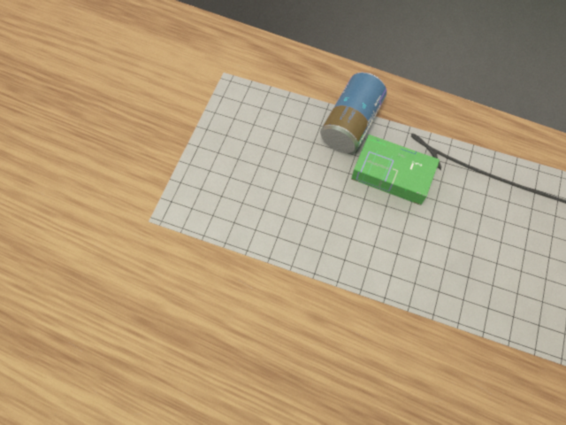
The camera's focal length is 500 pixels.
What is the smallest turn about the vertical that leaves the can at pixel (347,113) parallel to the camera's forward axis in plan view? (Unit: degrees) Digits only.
27
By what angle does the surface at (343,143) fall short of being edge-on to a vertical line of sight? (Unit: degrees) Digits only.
0
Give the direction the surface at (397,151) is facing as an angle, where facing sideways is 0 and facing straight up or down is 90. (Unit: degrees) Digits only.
90
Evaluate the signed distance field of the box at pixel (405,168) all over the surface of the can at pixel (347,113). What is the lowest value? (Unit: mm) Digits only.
4
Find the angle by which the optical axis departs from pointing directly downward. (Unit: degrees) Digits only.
24
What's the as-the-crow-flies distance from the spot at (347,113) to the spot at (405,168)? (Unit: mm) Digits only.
123
